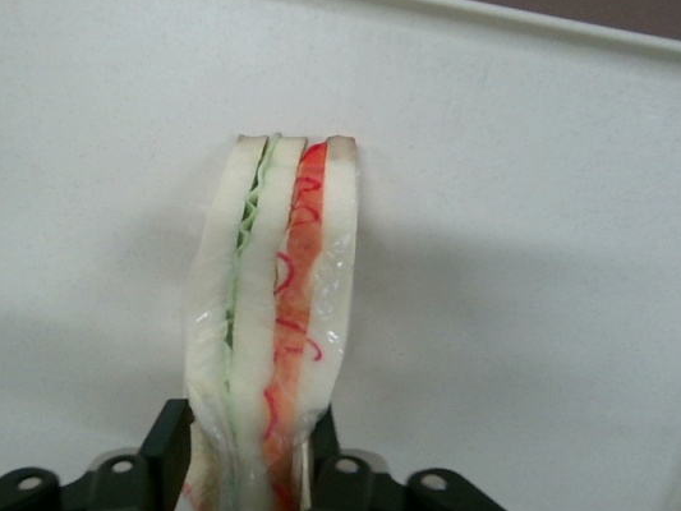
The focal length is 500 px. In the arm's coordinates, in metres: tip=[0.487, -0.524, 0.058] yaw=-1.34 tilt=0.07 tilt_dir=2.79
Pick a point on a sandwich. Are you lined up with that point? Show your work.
Sandwich: at (277, 298)
Spot straight below the gripper: (250, 424)
Gap right in the picture ≈ 0.010 m
Gap up in the picture ≈ 0.046 m
Picture right, in the arm's axes = (cos(yaw), sin(yaw)) = (cos(-1.34), sin(-1.34)) = (0.229, -0.973)
Picture up, in the arm's axes = (-sin(yaw), cos(yaw)) = (0.973, 0.229)
Move = gap right × picture right + gap up × picture up = 0.010 × (0.229, -0.973) + 0.046 × (0.973, 0.229) = (0.047, 0.001) m
Target = tip + move = (0.487, -0.524) + (0.047, 0.001) = (0.534, -0.523) m
Length of the move = √(0.047² + 0.001²) = 0.047 m
Lined up (within 0.02 m)? 0.047 ≥ 0.02, so no
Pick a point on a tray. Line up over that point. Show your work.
Tray: at (512, 208)
Spot straight below the gripper: (250, 424)
Gap right in the picture ≈ 0.100 m
Gap up in the picture ≈ 0.065 m
Picture right, in the arm's axes = (cos(yaw), sin(yaw)) = (cos(-1.34), sin(-1.34)) = (0.229, -0.973)
Picture up, in the arm's axes = (-sin(yaw), cos(yaw)) = (0.973, 0.229)
Move = gap right × picture right + gap up × picture up = 0.100 × (0.229, -0.973) + 0.065 × (0.973, 0.229) = (0.086, -0.082) m
Target = tip + move = (0.487, -0.524) + (0.086, -0.082) = (0.573, -0.606) m
Length of the move = √(0.086² + (-0.082)²) = 0.119 m
Lined up before moving (within 0.02 m)? 0.119 ≥ 0.02, so no
